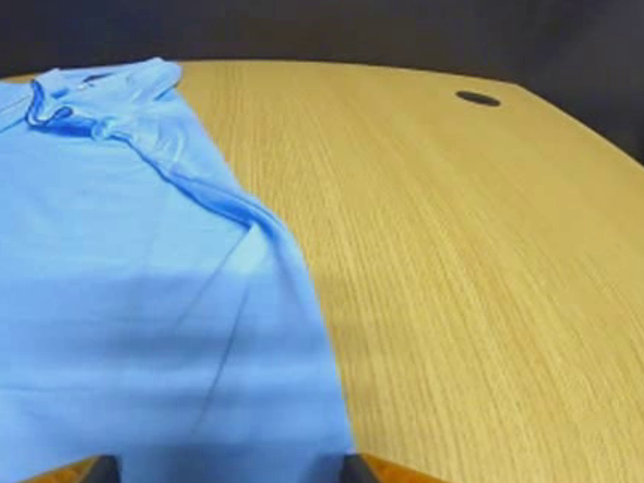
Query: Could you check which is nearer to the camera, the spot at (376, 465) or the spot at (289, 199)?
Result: the spot at (376, 465)
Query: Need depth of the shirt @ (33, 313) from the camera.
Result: 190 mm
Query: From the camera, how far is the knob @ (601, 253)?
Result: I can't find the knob in this picture.
